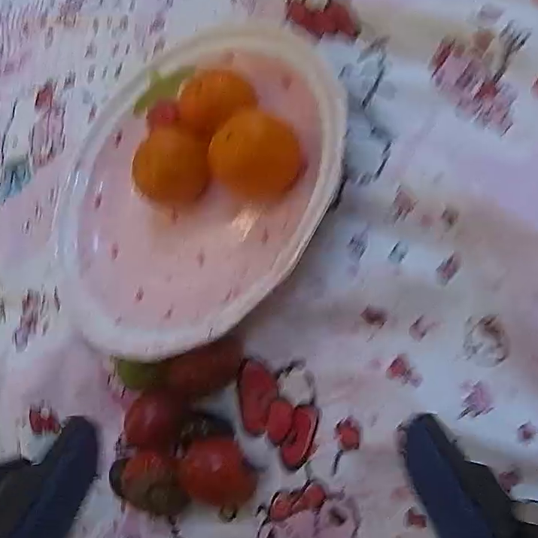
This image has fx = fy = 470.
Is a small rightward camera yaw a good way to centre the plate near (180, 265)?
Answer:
No.
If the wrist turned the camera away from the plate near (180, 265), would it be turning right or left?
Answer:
Right.
